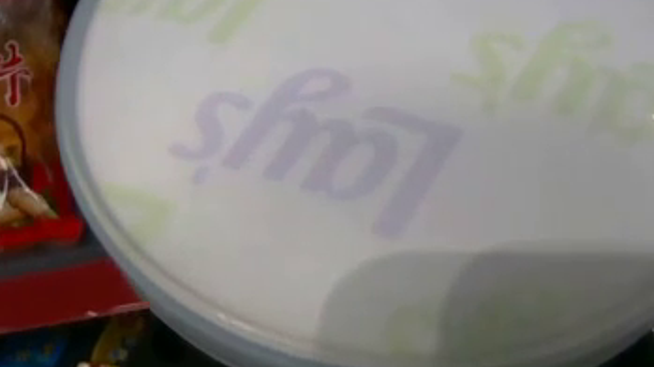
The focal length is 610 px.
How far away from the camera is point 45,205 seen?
434 millimetres

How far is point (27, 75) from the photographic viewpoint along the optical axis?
0.47m

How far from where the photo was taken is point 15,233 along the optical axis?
443mm

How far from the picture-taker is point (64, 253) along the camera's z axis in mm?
426

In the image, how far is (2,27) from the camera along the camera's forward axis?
477 mm
